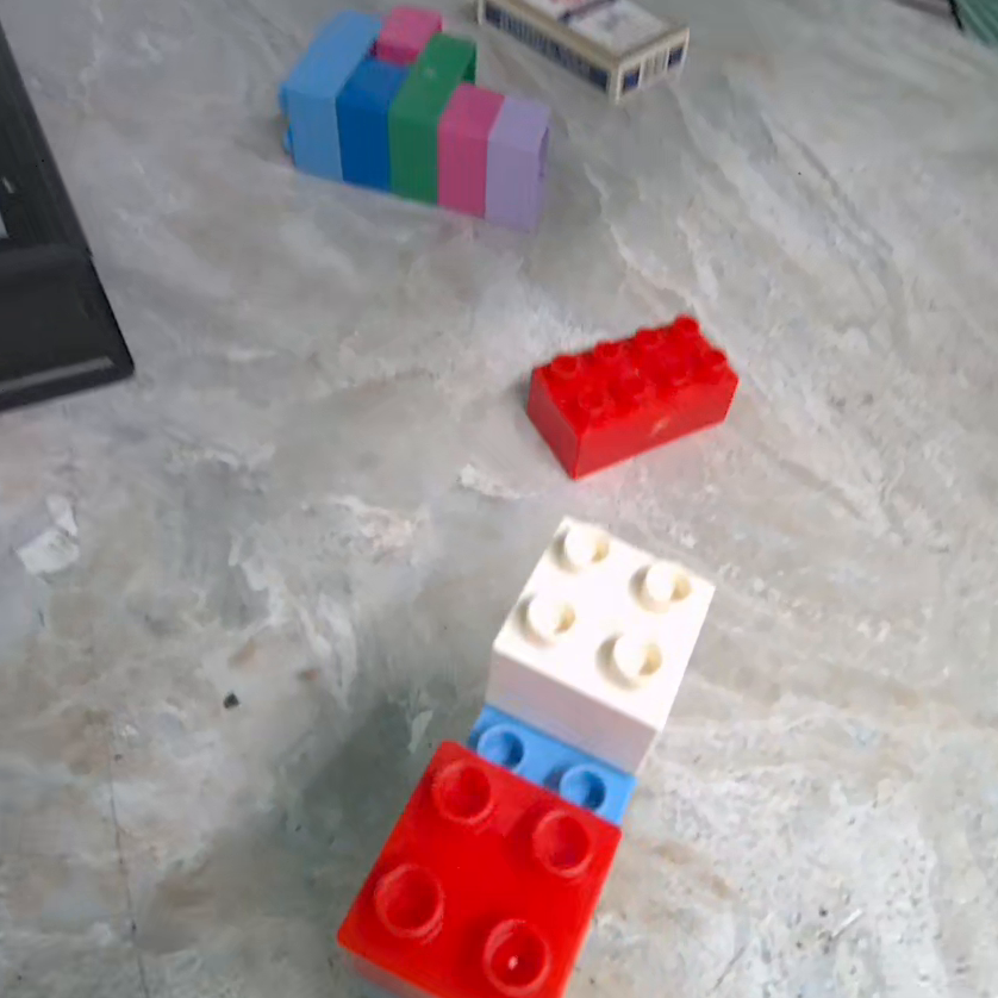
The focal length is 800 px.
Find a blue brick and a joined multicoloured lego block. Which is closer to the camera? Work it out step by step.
Blue brick: pixel (511, 742), depth ≈ 14.8 cm
Joined multicoloured lego block: pixel (392, 122), depth ≈ 30.4 cm
Depths: 14.8 < 30.4
Closer: blue brick
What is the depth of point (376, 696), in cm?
21.2
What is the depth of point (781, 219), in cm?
35.5
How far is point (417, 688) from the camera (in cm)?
21.5
